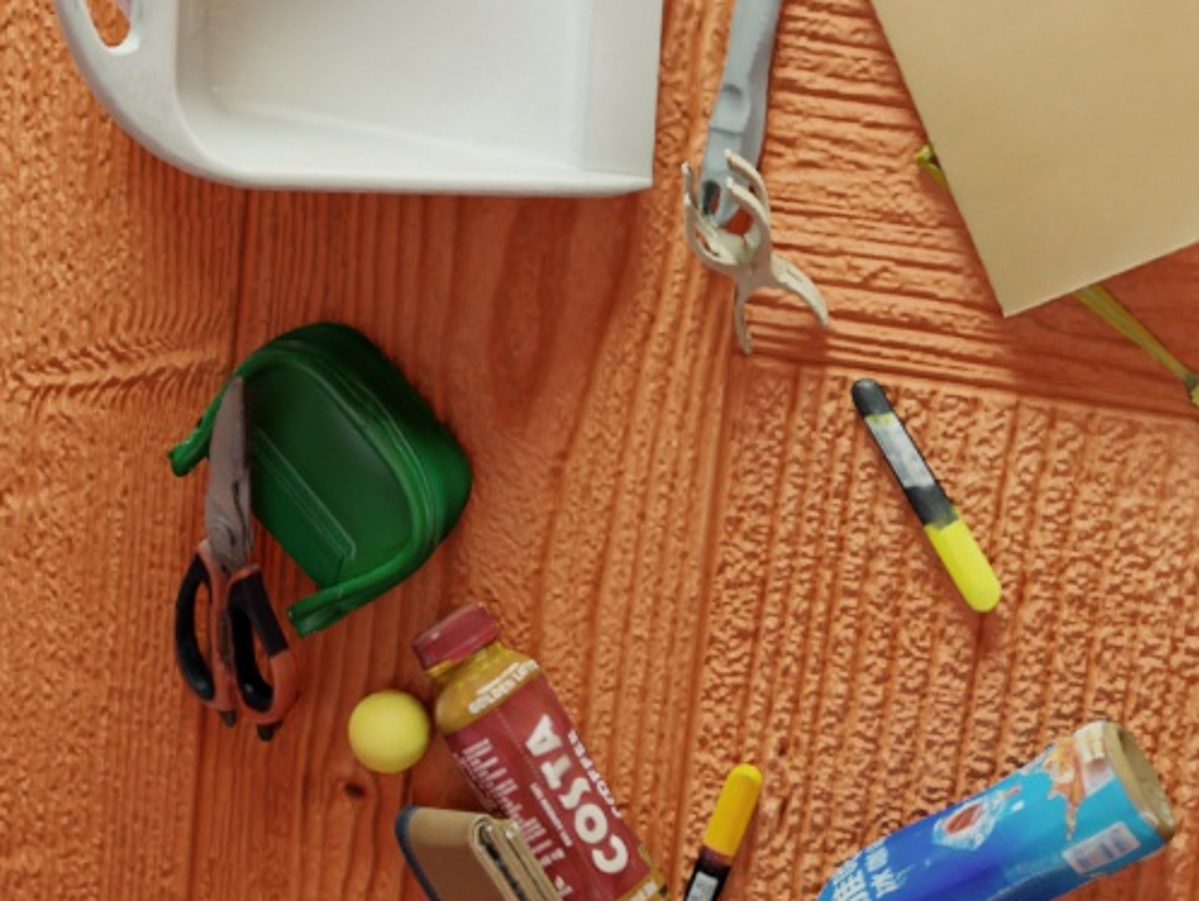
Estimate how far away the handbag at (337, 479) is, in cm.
106.6
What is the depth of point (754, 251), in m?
1.001
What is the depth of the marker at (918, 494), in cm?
104.3
